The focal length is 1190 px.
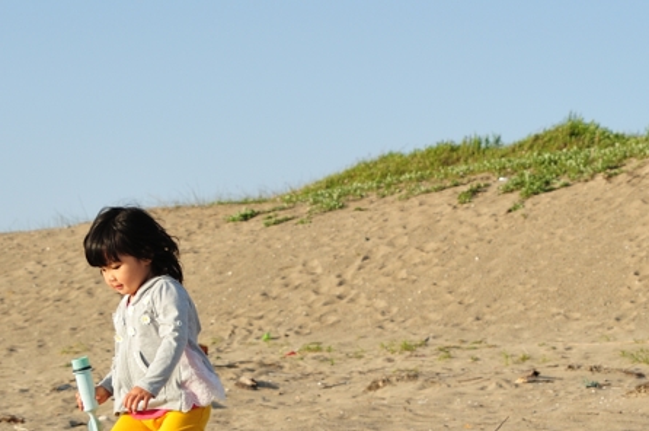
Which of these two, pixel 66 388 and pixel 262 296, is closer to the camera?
pixel 66 388

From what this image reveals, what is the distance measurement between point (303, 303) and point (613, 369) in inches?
232

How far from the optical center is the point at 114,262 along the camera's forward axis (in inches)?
195

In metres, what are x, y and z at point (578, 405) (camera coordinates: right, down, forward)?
(1.91, 1.43, 8.89)

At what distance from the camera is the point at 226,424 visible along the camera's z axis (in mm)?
8914

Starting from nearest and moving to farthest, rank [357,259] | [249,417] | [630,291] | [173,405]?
[173,405]
[249,417]
[630,291]
[357,259]

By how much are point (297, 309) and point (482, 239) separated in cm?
319

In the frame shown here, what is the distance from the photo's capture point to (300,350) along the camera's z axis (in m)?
13.0

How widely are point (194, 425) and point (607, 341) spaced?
808cm

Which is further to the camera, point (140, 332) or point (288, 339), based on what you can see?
point (288, 339)

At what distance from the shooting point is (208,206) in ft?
77.3

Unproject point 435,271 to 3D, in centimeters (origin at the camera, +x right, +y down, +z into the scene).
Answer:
(151, 76, 1608)

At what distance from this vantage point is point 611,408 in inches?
344

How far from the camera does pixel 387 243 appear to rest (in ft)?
57.9

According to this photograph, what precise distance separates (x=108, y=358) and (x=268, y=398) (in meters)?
4.91

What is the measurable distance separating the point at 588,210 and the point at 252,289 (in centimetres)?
493

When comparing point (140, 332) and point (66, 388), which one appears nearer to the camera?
point (140, 332)

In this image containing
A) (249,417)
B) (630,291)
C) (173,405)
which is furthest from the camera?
(630,291)

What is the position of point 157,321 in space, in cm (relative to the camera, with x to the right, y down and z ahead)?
(-67, 42, 488)

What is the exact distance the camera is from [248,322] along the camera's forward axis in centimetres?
1510

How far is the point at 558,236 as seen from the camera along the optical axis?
53.4 ft

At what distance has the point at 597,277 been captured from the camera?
576 inches

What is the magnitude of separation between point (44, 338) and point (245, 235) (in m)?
5.14
